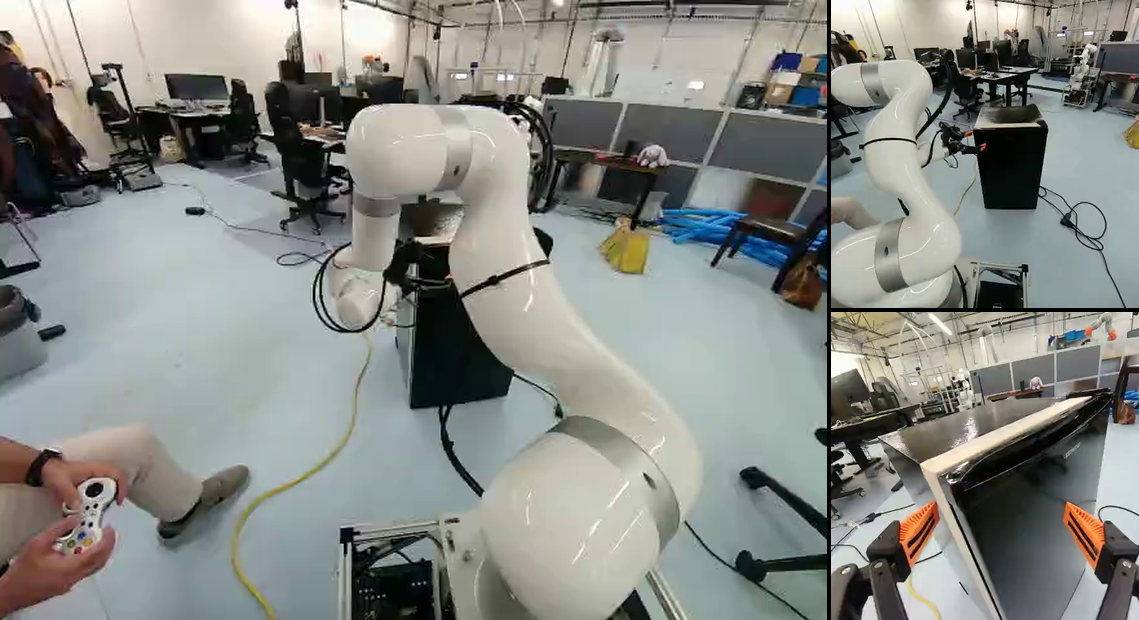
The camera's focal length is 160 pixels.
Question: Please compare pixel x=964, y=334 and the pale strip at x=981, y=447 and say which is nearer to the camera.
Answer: The pale strip at x=981, y=447 is closest.

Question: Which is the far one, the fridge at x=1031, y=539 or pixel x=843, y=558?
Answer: Pixel x=843, y=558.

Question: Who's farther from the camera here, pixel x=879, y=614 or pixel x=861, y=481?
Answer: Pixel x=861, y=481 is further.

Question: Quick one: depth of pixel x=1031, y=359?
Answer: I'd estimate 306.7 centimetres.

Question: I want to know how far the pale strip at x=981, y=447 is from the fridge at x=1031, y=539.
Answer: Estimated: 18.2 centimetres.

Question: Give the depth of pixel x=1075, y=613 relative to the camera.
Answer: Depth: 57.2 centimetres.

